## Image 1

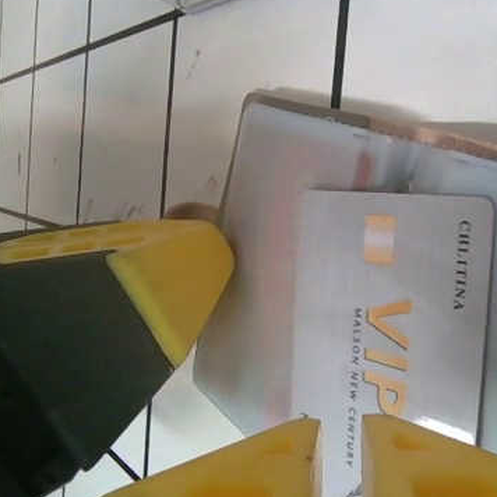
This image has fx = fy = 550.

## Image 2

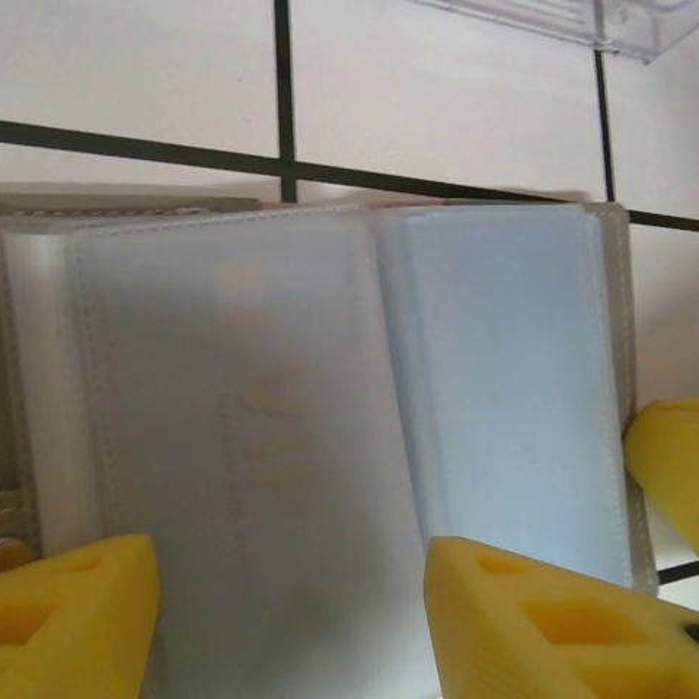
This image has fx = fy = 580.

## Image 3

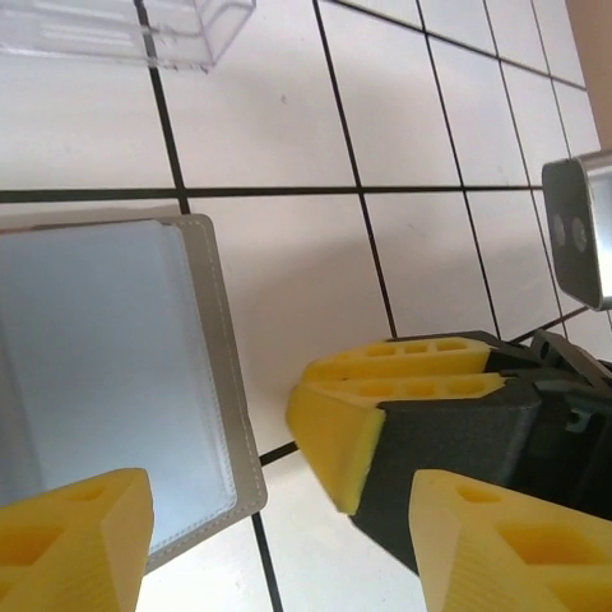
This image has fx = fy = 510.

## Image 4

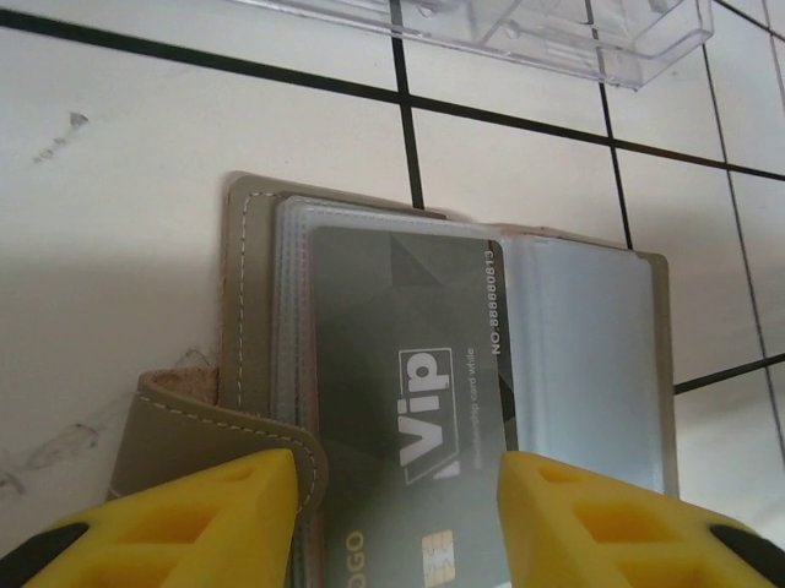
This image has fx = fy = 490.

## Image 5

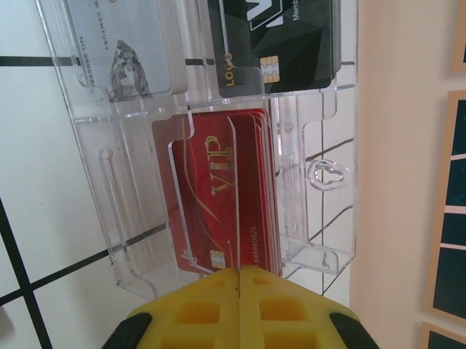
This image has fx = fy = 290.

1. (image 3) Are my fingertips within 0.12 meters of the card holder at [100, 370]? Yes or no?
yes
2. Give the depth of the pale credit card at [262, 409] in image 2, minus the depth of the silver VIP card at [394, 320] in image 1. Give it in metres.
-0.021 meters
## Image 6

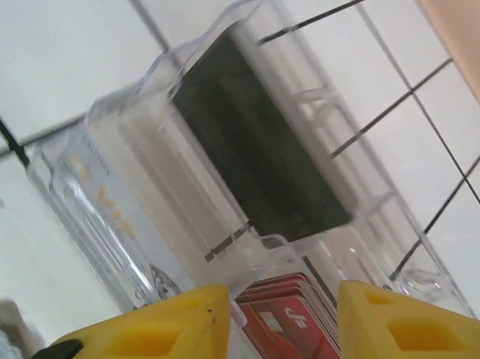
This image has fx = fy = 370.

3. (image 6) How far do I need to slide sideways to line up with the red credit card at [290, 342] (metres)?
right 0.004 meters
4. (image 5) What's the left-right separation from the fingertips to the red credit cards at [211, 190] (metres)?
left 0.012 meters
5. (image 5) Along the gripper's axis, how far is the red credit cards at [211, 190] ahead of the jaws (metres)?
about 0.053 meters
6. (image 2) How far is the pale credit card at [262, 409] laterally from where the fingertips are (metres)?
left 0.005 meters
